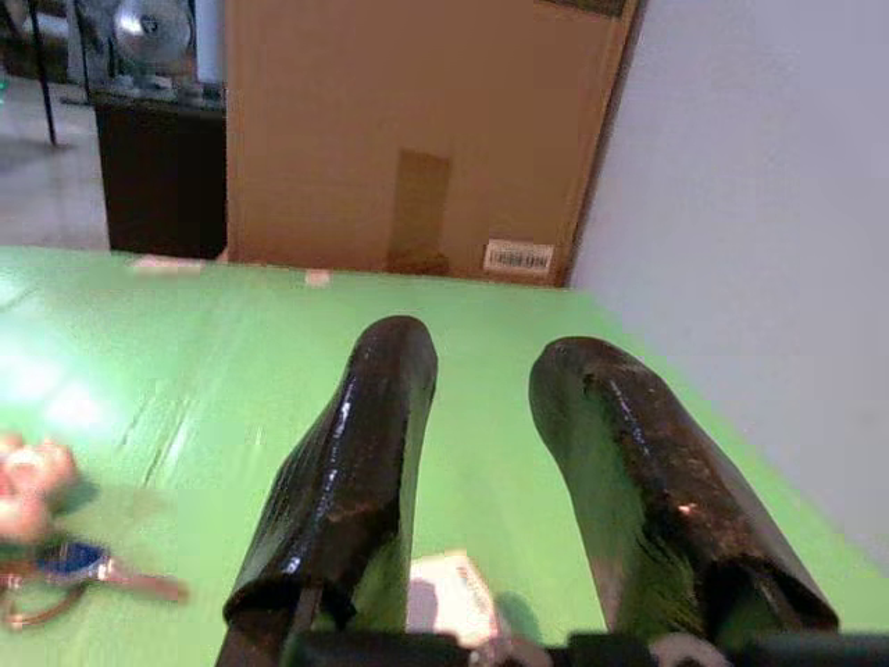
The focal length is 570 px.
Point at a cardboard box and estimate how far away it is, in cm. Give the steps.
Position in the image: (411, 135)
Opposite edges: (229, 142), (596, 142)
Span in the image = 596 − 229 = 367 px
Physical span ≈ 32.2 cm
Distance = focal length × physical span / span in the image = 570 × 32.2 / 367 = 50.0 cm
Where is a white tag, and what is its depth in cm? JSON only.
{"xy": [504, 256], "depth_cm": 55.1}
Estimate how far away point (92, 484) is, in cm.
22.3
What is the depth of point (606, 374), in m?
0.075
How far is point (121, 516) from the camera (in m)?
0.210
